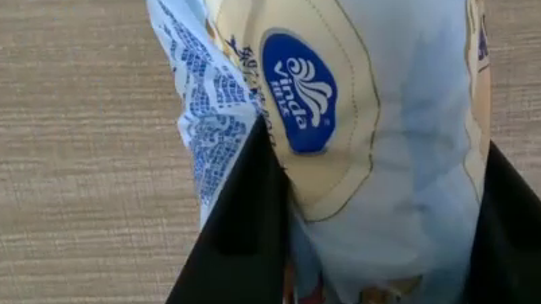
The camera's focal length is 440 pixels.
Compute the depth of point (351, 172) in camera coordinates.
0.082 m

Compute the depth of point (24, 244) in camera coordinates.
0.203 m

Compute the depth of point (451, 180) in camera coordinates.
0.080 m

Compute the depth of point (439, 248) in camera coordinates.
0.083 m

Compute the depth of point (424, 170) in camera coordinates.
0.079 m

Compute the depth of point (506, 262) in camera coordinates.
0.074 m

